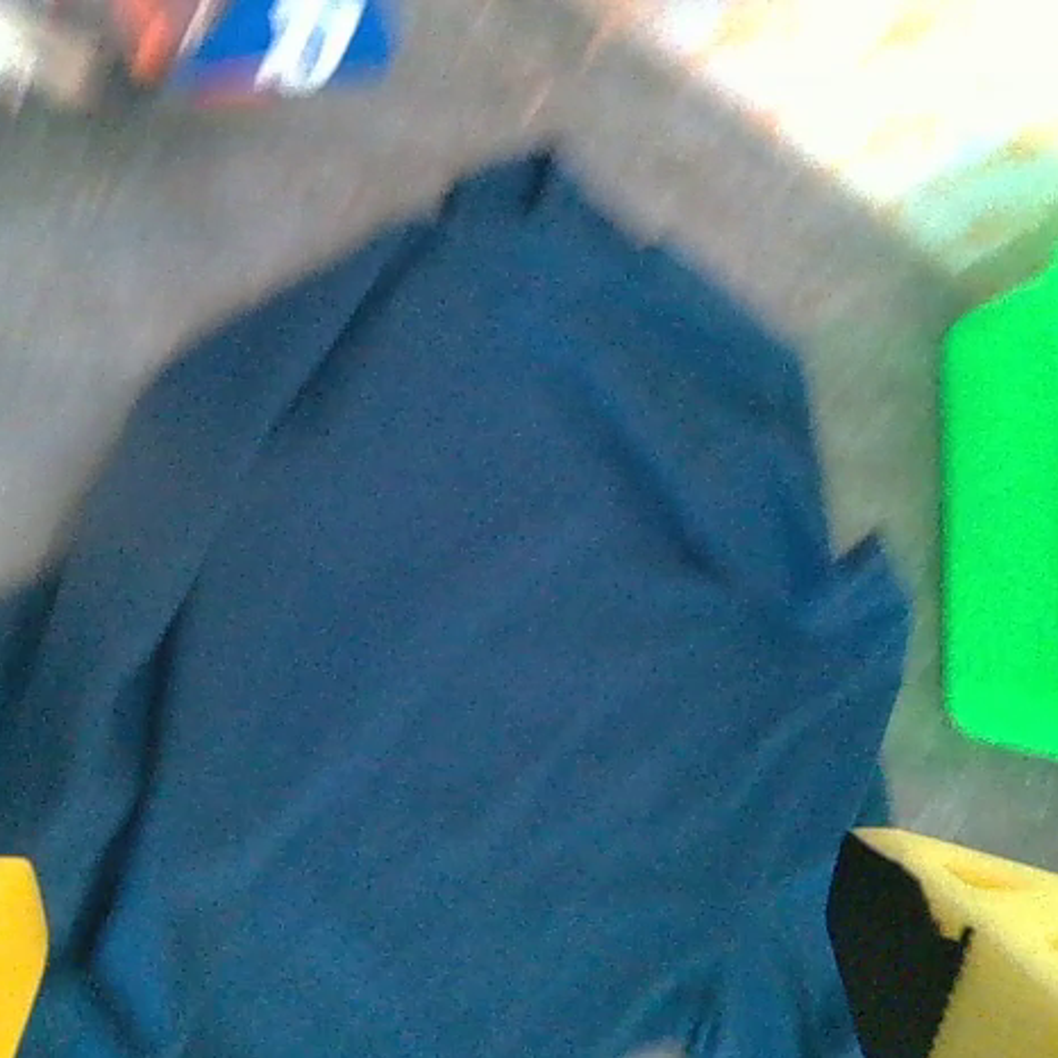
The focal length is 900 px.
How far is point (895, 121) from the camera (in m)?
0.573
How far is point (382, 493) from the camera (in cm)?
37.9
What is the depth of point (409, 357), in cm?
39.0
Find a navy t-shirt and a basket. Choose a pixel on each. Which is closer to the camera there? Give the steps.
Navy t-shirt: at (477, 636), depth ≈ 39.7 cm
Basket: at (1045, 546), depth ≈ 54.4 cm
Depths: 39.7 < 54.4
Closer: navy t-shirt
